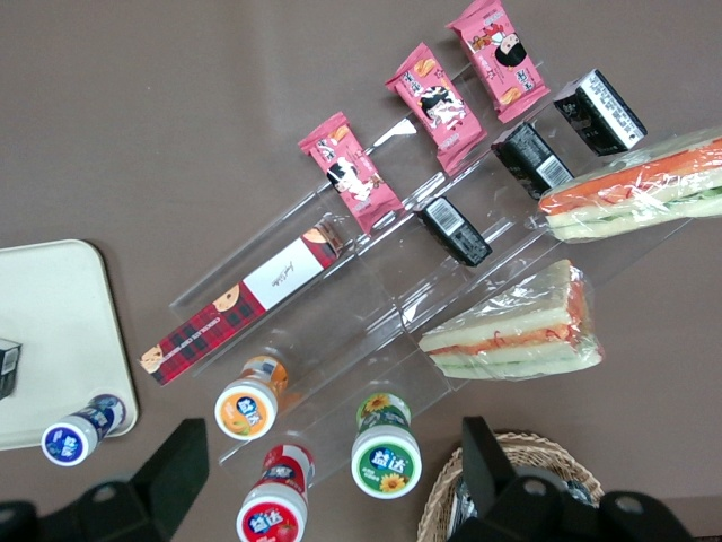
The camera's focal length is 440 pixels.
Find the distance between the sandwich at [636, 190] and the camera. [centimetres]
32.0 centimetres.

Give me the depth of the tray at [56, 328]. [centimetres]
56.2 centimetres.

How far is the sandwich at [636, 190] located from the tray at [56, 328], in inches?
26.2 inches.

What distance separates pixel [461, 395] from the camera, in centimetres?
56.8 centimetres.

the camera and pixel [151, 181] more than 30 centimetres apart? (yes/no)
Yes.

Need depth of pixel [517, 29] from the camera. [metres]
0.495 metres.

